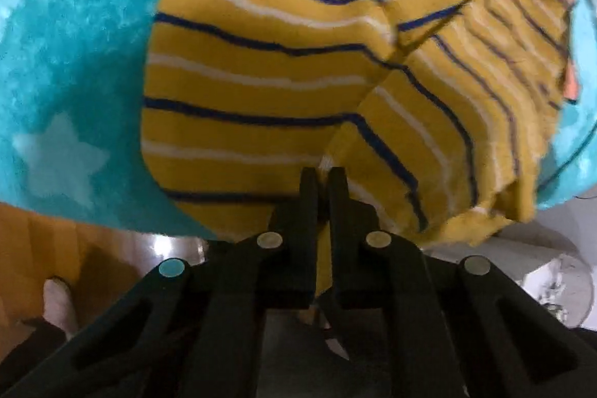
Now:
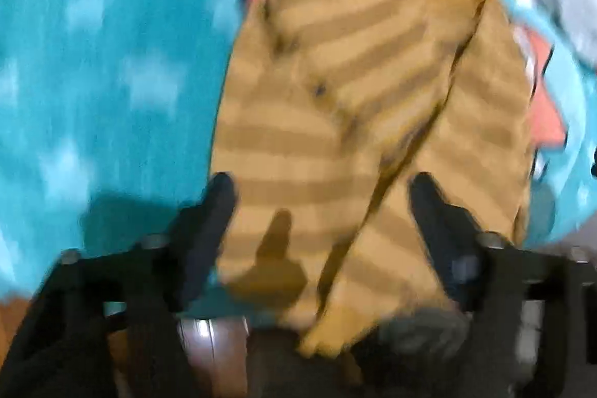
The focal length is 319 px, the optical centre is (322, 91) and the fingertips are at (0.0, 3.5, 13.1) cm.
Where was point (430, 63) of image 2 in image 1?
out of view
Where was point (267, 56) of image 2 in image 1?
out of view
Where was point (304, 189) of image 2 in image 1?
[296, 26]
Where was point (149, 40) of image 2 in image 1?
out of view
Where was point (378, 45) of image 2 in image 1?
out of view
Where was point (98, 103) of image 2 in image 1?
out of view
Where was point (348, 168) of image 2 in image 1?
[356, 13]
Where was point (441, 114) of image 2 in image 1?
[473, 2]
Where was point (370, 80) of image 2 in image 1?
out of view
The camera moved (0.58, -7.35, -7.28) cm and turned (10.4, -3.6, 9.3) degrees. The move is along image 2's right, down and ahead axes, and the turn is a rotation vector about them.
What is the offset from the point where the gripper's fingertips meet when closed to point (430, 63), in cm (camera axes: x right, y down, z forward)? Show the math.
Match in image 1: out of view, so can't triangulate
Depth ~ 32.4 cm
Right of the camera ~ 11.5 cm
Down from the camera ~ -3.1 cm
Offset = (right, down, depth) - fingertips = (11.5, -3.1, 32.4) - (0.0, 3.5, 13.1) = (11.5, -6.6, 19.3) cm
Would the fingertips close on that exact spot? no
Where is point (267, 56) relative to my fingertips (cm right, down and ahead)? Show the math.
Match in image 1: out of view, so can't triangulate
Depth ~ 27.5 cm
Right of the camera = (x - centre x) * depth / focal length = (267 - 322) * 27.5 / 319 = -4.7 cm
Down from the camera = (y - centre y) * depth / focal length = (56 - 91) * 27.5 / 319 = -3.0 cm
Offset = (right, down, depth) - fingertips = (-4.7, -3.0, 27.5) - (0.0, 3.5, 13.1) = (-4.7, -6.5, 14.4) cm
Would the fingertips close on that exact spot? no
